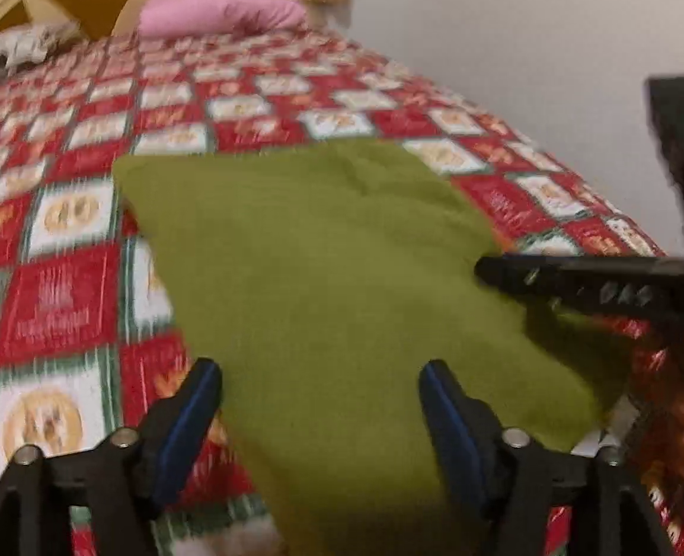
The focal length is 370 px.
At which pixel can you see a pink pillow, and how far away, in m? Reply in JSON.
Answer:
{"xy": [221, 6], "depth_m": 0.814}

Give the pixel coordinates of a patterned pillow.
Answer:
(2, 57)

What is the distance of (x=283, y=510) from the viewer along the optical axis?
0.114 metres

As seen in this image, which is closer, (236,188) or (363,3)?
(236,188)

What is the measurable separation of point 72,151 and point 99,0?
1305 mm

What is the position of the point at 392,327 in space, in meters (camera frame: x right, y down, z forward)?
(0.023, 0.022, 0.161)

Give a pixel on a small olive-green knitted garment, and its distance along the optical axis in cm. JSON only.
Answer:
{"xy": [328, 271], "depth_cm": 17.7}

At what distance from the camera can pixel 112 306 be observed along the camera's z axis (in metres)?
0.183

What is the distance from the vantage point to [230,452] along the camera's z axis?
5.52 inches

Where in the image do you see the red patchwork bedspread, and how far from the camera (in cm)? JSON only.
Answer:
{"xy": [50, 295], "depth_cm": 17.7}

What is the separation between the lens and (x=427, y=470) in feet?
0.391

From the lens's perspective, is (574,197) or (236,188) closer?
(236,188)

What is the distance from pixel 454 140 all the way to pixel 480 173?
0.085 metres

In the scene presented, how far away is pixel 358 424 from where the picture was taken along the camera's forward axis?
132 millimetres

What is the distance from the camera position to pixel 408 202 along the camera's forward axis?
22.9 cm

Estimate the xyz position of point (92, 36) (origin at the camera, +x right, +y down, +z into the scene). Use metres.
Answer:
(-1.007, -0.999, 0.972)

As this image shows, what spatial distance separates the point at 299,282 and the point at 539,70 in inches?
45.25

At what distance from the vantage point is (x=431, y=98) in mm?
554

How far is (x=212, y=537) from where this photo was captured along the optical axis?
0.368ft

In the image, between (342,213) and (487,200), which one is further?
(487,200)

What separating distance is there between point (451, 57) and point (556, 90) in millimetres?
490
